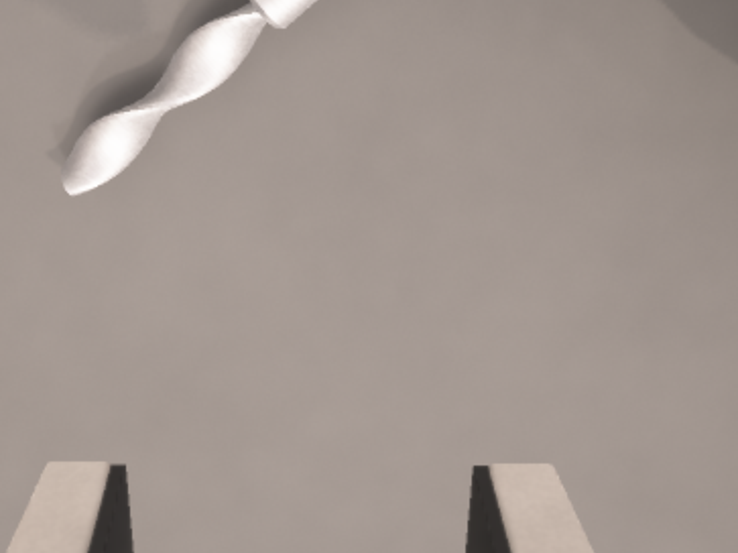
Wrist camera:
**Question:** How far is pixel (480, 462) away from pixel (454, 371) (centimetres)?
**Answer:** 3

**Question:** How far is pixel (556, 192) away from pixel (478, 377) (centimetres)?
**Answer:** 5

**Question:** How far is pixel (316, 123) away from pixel (545, 17) (centimetres)?
**Answer:** 6

**Question:** What depth does the camera see pixel (480, 462) at (centimetres)?
**Answer:** 28

**Question:** Along the viewing direction, how far away is pixel (316, 123) (centimetres)?
**Answer:** 24

